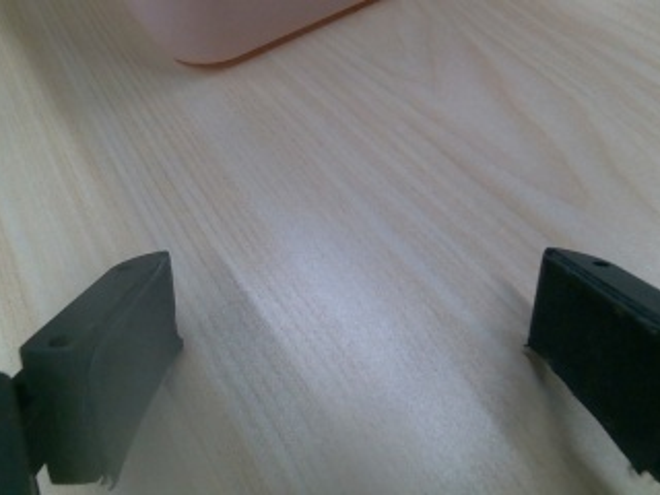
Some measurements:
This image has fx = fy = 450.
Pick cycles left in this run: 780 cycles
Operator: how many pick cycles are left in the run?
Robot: There are 780 cycles left.
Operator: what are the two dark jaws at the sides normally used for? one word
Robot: Gripping
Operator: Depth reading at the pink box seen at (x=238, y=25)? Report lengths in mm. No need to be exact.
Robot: 151
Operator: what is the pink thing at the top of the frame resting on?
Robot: It's resting on a light wood-grain surface.
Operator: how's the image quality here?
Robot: A bit soft and grainy.
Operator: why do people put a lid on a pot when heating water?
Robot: The lid traps heat so the water boils faster.
